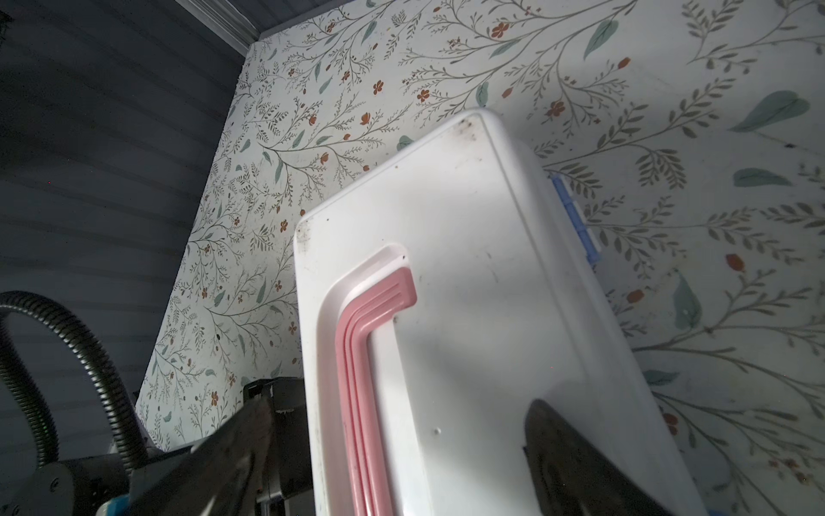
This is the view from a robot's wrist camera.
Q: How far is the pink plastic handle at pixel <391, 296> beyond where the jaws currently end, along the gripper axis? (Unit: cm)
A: Approx. 5.3 cm.
